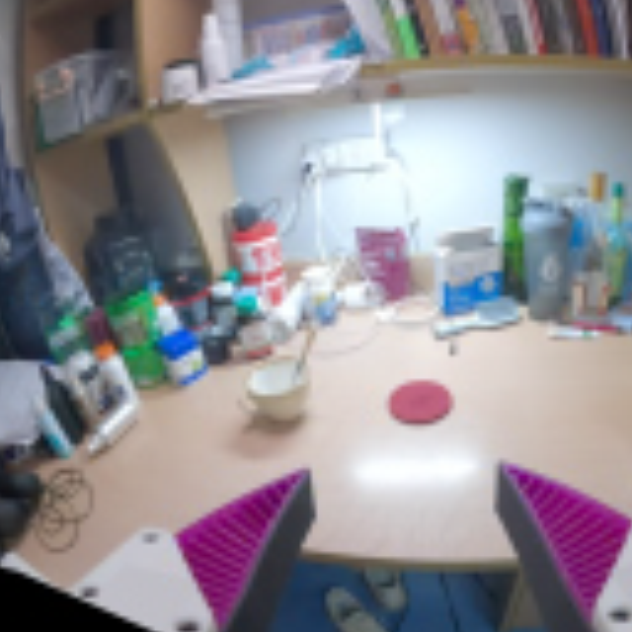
From the lens, the red coaster @ <422, 402> is about 0.597 m away.
The distance of the red coaster @ <422, 402> from the spot at pixel <116, 239> is about 0.729 m.
Looking through the camera, the spot at pixel <486, 436> is about 0.514 m away.
The actual distance between the spot at pixel <343, 407> and the spot at pixel <451, 27> is close to 0.582 m.
